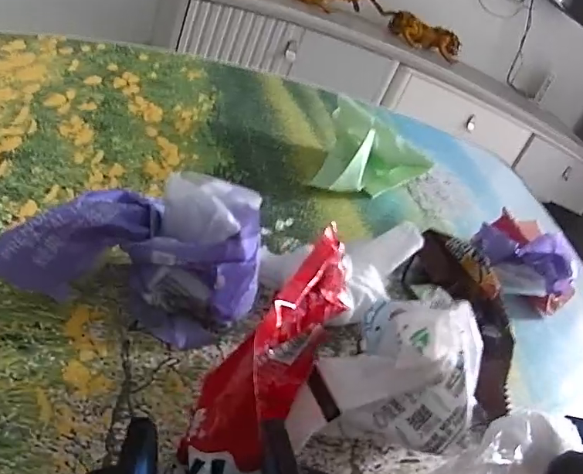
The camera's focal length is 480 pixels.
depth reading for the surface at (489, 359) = 196 millimeters
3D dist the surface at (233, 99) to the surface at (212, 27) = 827 millimeters
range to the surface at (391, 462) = 159 millimeters
